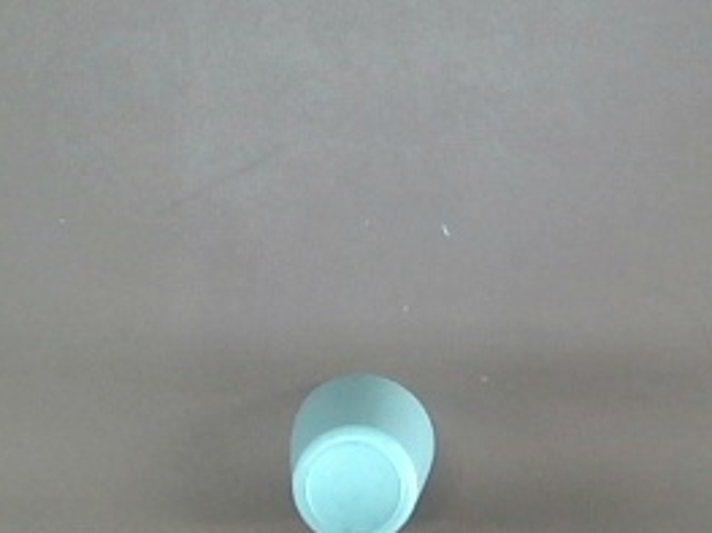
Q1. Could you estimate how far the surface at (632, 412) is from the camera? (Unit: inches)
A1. 21.4

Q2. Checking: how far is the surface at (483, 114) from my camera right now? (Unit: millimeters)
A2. 535

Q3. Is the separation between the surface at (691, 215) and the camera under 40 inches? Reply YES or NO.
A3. YES

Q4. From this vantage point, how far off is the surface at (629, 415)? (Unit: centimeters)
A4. 54.3

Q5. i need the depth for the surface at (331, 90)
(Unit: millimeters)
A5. 538

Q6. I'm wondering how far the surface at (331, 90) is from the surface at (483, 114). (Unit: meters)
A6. 0.078

